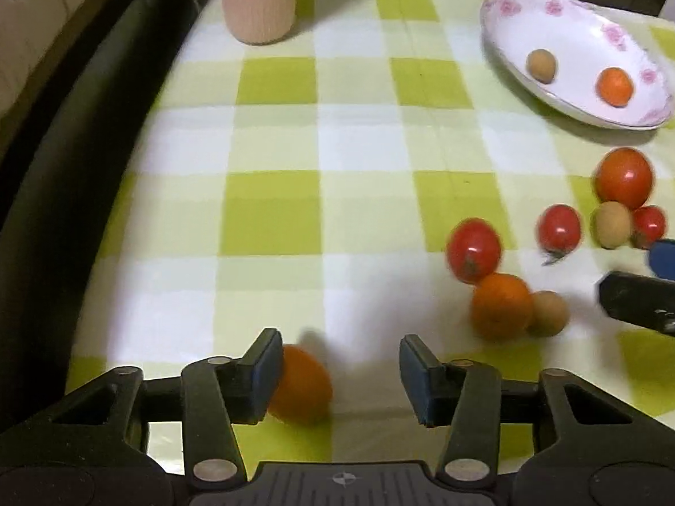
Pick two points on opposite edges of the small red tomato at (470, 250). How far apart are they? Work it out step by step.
Actual size ≈ 3.0 cm
Edges: (448, 265), (497, 234)
Apparent size = sqrt((497 - 448)^2 + (265 - 234)^2) = 58 px
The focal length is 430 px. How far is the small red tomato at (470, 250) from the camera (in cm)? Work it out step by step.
Distance from the camera = focal length * actual size / apparent size = 430 * 3.0 / 58 = 22.2 cm
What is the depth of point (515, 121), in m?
0.29
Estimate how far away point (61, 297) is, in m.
0.19
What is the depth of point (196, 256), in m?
0.22
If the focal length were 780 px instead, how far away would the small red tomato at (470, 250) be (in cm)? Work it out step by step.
Distance from the camera = focal length * actual size / apparent size = 780 * 3.0 / 58 = 40.3 cm
